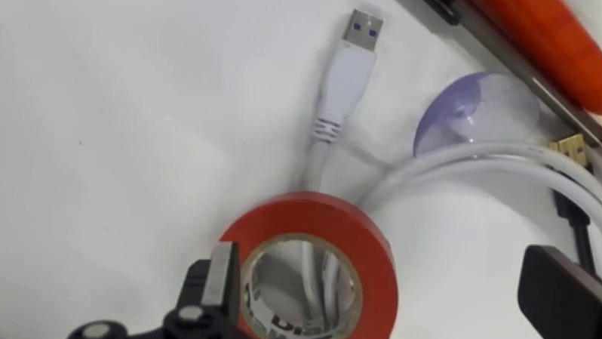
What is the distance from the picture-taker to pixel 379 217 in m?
0.202

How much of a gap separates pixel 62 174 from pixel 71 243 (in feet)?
0.086

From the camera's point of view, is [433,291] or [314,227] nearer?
[314,227]

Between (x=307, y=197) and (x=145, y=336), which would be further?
(x=307, y=197)

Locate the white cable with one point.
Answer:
(495,147)

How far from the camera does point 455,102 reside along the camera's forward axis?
0.199 metres

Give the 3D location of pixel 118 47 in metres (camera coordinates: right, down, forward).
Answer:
(-0.065, -0.043, 0.183)

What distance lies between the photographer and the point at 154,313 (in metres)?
0.194

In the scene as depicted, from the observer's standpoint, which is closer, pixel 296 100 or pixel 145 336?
pixel 145 336

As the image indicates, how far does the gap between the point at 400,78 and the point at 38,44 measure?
0.429 feet

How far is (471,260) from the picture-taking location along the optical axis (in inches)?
8.20

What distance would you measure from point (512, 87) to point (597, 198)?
5.3 cm

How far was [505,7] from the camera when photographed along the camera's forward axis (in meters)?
0.184

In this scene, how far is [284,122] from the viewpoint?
0.634 ft

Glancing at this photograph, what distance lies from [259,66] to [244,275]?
0.076 metres

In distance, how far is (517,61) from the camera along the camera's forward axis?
197 mm

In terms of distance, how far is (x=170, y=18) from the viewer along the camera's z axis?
184 millimetres

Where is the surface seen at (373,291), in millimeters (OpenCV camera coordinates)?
(24, 40, 168)
